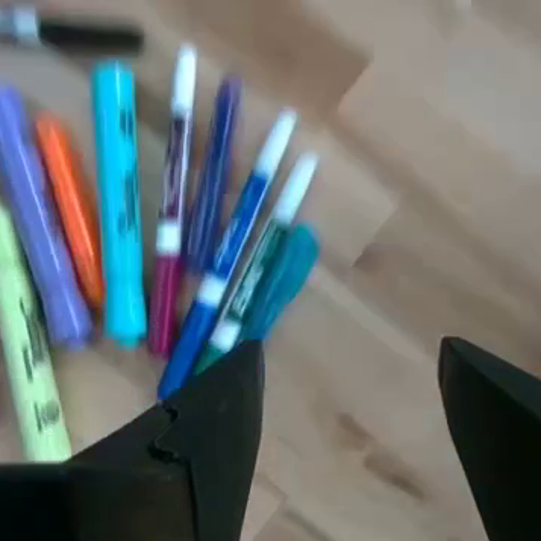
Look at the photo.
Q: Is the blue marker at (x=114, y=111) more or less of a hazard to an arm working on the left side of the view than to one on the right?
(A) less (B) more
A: (B) more
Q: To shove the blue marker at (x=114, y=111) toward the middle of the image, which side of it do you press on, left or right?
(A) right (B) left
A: (B) left
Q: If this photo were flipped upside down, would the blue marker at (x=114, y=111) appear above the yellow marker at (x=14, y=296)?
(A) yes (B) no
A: (B) no
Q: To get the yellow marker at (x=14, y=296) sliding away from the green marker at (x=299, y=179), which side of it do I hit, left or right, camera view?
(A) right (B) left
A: (A) right
